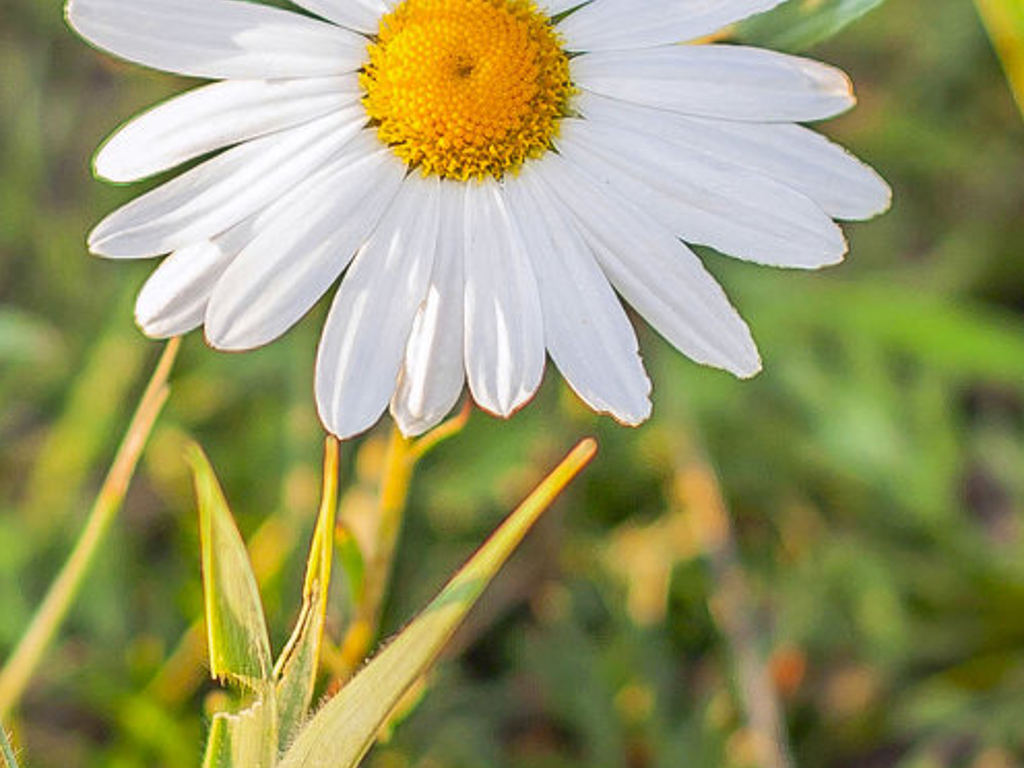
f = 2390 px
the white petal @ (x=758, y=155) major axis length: 0.02 meters.
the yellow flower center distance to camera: 0.15 meters.
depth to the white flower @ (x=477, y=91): 0.15 meters.
